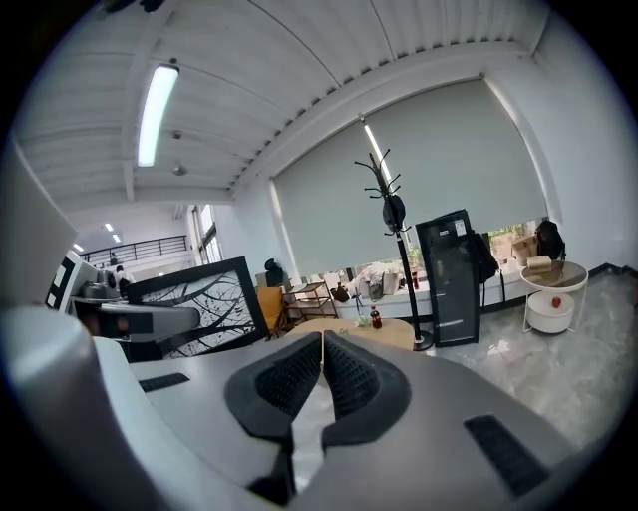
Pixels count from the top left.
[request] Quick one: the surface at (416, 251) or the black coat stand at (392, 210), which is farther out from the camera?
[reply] The surface at (416, 251)
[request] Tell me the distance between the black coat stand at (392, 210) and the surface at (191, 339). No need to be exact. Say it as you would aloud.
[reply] Four feet
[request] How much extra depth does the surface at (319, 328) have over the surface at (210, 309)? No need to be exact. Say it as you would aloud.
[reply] Three feet
